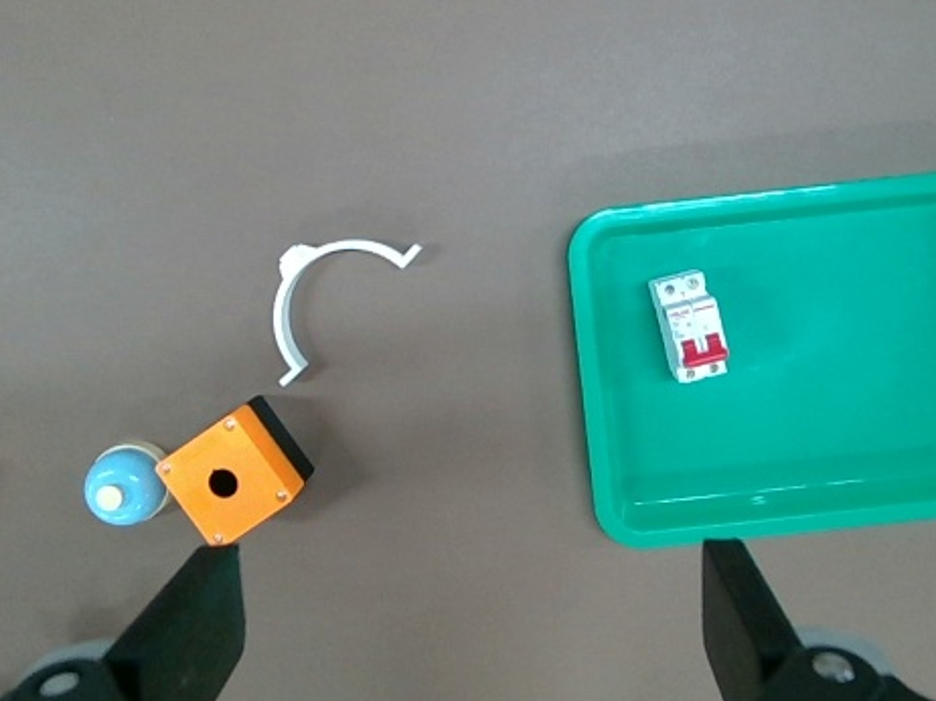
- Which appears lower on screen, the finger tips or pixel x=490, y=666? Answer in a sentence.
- Pixel x=490, y=666 is lower in the shot.
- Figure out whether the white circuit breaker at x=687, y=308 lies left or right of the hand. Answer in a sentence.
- The white circuit breaker at x=687, y=308 lies to the gripper's right.
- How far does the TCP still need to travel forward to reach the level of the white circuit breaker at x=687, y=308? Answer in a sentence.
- Measured along the approach axis, the fingertips are short of the white circuit breaker at x=687, y=308 by 38.6 centimetres.
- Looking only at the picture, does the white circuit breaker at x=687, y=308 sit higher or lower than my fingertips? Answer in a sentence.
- In the picture, the white circuit breaker at x=687, y=308 appears higher than the fingertips.
